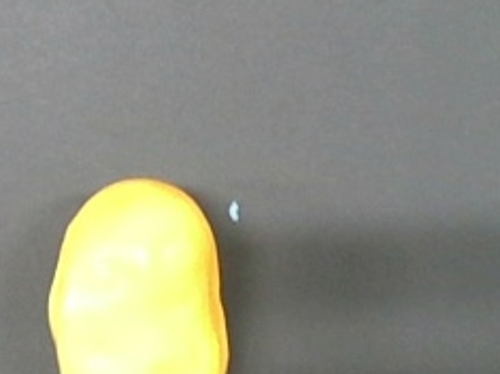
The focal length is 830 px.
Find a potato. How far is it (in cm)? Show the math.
Position in the image: (137, 311)
Edge pixels: (47, 325), (223, 304)
Size in pixels = √((223 - 47)² + (325 - 304)²) = 177 px
Real size ≈ 6.0 cm
Distance = focal length · real size / size in pixels = 830 · 6.0 / 177 = 28.1 cm
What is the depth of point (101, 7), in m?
0.307
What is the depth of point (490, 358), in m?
0.322
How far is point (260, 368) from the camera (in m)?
0.326
